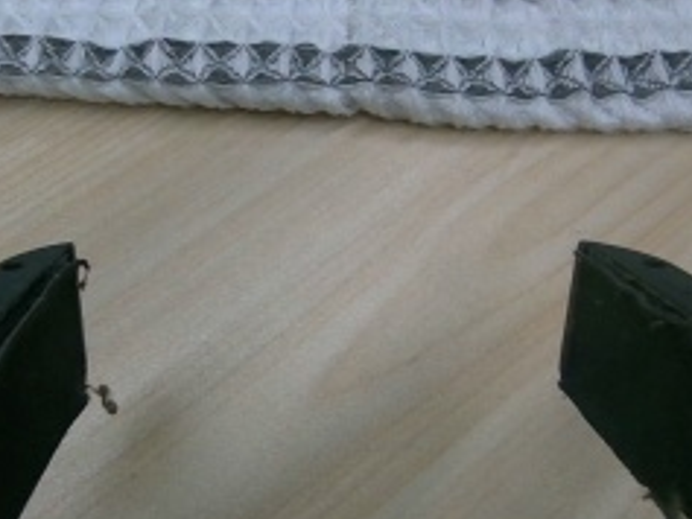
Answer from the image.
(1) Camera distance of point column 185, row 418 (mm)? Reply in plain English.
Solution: The range from the camera to point column 185, row 418 is 119 mm.
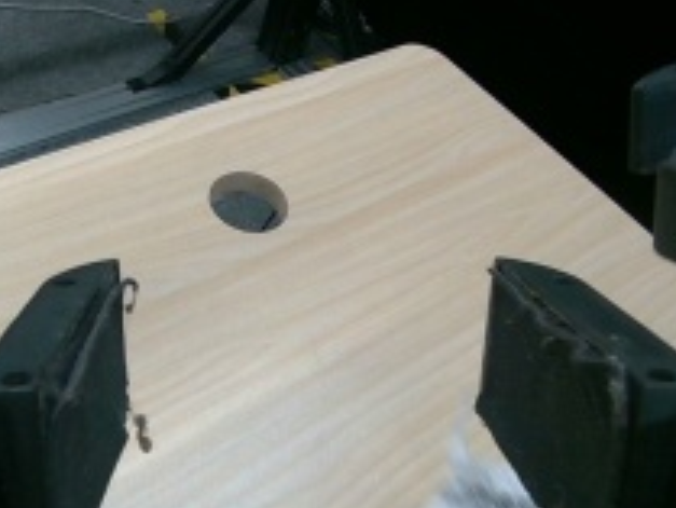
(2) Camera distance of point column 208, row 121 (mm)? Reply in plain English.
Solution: The range from the camera to point column 208, row 121 is 458 mm.
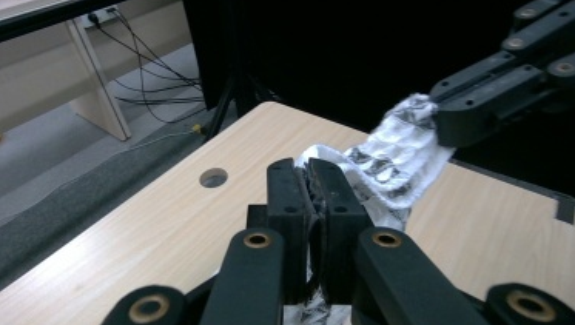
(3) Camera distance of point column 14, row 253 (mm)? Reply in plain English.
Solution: The range from the camera to point column 14, row 253 is 1200 mm.
